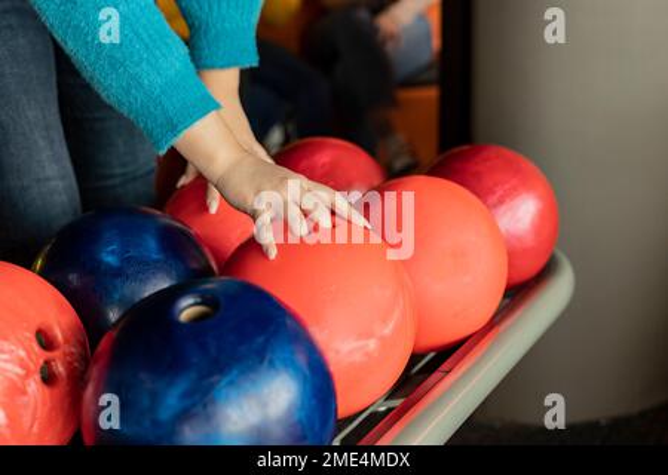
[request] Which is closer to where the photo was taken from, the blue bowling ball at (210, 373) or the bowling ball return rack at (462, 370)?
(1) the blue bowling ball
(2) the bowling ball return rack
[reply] 1
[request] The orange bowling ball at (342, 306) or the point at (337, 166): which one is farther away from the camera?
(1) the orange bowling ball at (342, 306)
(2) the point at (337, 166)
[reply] 2
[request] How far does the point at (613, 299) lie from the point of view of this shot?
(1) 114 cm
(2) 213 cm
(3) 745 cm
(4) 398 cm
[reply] 2
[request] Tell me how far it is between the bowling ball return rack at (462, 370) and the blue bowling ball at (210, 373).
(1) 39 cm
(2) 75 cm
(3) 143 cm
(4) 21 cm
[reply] 1
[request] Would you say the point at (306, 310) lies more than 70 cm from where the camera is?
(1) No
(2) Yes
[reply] 2
